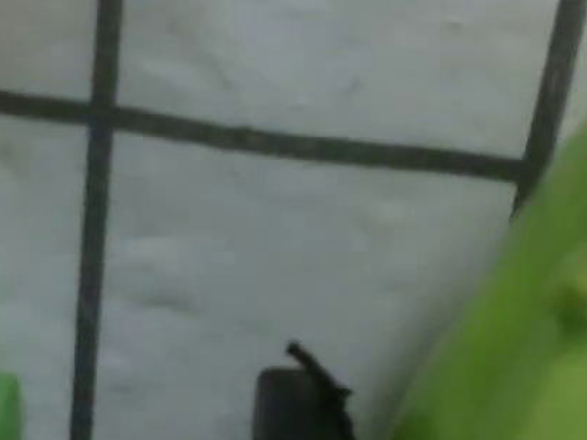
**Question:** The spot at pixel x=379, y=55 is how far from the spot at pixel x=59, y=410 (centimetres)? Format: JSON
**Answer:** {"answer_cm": 4.9}

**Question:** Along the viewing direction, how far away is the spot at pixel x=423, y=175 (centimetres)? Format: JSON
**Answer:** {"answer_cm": 11.7}

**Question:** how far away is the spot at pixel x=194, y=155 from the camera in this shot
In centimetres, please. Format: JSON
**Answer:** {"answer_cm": 11.7}

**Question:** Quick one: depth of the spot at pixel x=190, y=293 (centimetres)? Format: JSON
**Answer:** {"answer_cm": 12.4}

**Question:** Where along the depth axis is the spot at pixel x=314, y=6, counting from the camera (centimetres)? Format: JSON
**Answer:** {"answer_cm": 11.1}

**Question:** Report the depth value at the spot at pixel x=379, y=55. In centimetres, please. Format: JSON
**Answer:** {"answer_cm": 11.3}

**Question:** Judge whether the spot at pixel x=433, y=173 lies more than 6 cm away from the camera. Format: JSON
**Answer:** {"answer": true}

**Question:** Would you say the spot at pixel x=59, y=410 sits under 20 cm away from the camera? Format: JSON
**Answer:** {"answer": true}

